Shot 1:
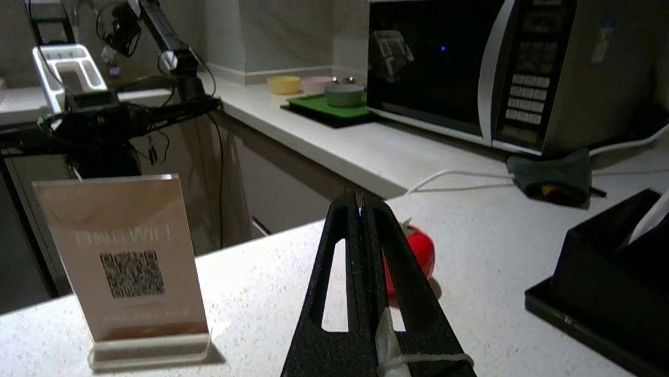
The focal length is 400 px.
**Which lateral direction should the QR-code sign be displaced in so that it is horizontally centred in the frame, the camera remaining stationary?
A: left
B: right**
B

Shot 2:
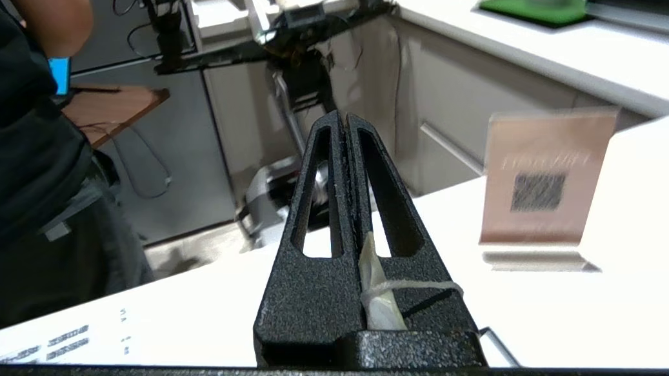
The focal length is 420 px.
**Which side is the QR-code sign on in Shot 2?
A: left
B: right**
B

